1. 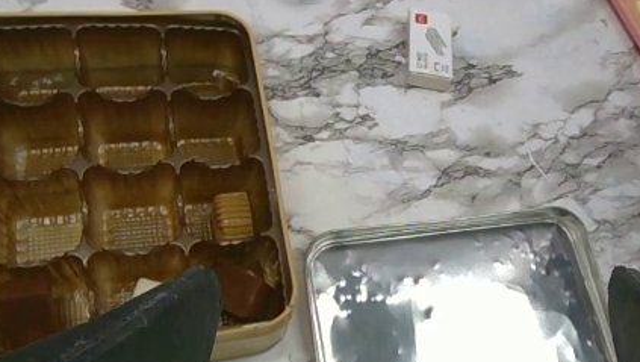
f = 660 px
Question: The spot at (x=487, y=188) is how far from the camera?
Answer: about 42.3 centimetres

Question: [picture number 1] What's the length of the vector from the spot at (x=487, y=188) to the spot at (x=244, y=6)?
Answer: about 20.3 centimetres

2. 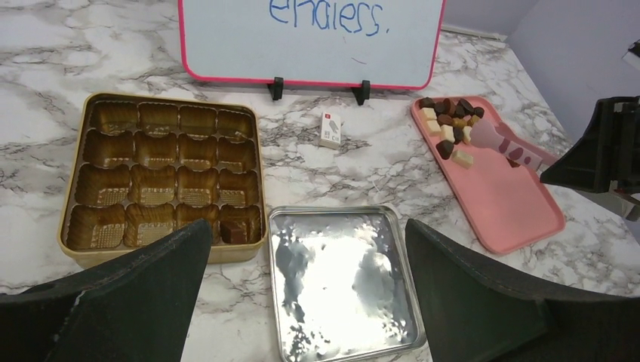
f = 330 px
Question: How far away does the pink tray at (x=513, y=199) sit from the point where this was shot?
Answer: about 58.2 centimetres

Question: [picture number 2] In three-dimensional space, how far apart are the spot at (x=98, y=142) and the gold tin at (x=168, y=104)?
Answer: about 8.4 centimetres

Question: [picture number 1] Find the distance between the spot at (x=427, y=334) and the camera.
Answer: about 37.4 centimetres

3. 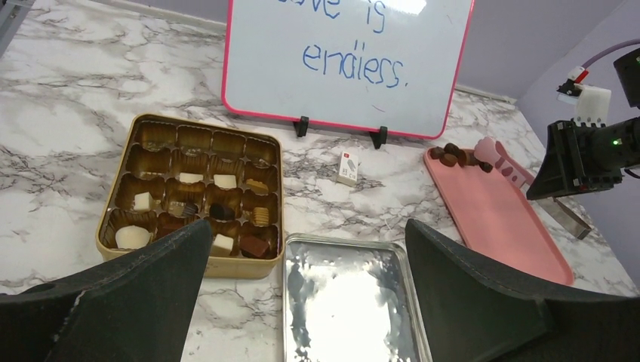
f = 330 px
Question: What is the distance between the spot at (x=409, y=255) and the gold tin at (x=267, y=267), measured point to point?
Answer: about 25.0 centimetres

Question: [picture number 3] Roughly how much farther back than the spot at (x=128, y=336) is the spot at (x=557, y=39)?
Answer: about 73.3 centimetres

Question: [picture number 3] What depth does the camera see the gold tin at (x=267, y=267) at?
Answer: about 36.3 centimetres

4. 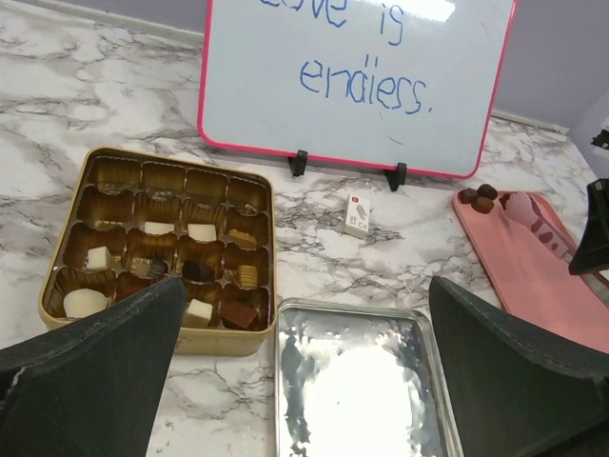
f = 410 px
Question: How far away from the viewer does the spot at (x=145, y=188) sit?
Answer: about 42.9 centimetres

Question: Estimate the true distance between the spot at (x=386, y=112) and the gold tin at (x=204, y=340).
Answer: about 38.1 centimetres

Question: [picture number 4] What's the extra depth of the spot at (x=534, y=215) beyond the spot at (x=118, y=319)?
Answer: about 47.1 centimetres

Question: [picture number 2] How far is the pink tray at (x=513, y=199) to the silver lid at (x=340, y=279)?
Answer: about 38.0 centimetres

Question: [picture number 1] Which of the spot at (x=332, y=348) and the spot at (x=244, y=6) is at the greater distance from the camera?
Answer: the spot at (x=244, y=6)

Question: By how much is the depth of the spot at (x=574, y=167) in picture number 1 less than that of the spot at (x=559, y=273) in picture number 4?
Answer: 17.2 centimetres

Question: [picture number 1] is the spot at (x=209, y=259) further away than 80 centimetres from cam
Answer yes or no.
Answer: no

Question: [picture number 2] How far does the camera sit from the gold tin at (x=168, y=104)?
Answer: about 37.3 centimetres

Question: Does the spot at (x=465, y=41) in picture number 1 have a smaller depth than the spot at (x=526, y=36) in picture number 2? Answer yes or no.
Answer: yes

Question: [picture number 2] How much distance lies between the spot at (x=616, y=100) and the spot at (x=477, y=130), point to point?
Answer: about 19.6 centimetres

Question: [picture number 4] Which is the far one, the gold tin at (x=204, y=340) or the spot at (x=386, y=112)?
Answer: the spot at (x=386, y=112)

